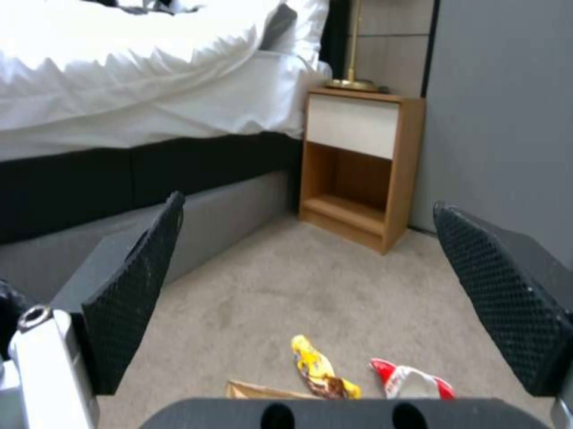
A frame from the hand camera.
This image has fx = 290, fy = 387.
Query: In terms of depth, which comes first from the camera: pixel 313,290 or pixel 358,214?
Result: pixel 313,290
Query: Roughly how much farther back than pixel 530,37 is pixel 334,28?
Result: 342 millimeters
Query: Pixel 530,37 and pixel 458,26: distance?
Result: 220 millimeters
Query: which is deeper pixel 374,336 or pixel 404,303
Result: pixel 404,303
